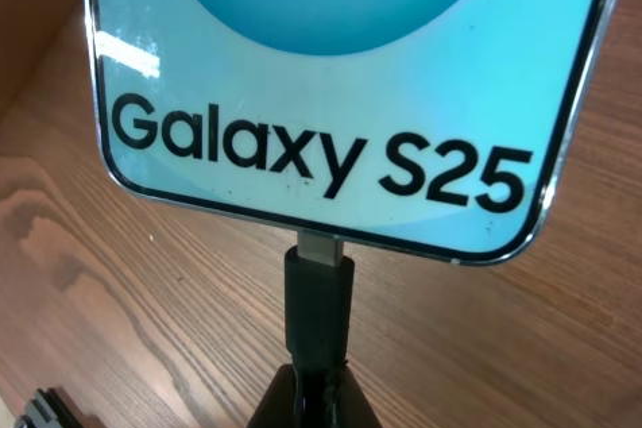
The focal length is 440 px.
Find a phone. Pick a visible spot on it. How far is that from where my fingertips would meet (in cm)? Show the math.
Where the fingertips would meet: pixel (314, 385), depth ≈ 9.5 cm
Phone: pixel (348, 111), depth ≈ 6.0 cm
Forward = object depth − fingertip depth = 6.0 − 9.5 = -3.5 cm
Right of the fingertips ≈ 0.5 cm
Down from the fingertips ≈ -5.0 cm
Straight-line distance = √(forward² + right² + down²) = √((-3.5)² + 0.5² + (-5.0)²) = 6.1 cm
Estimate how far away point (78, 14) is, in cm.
68.8
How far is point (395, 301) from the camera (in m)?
0.373
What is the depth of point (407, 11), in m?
0.055
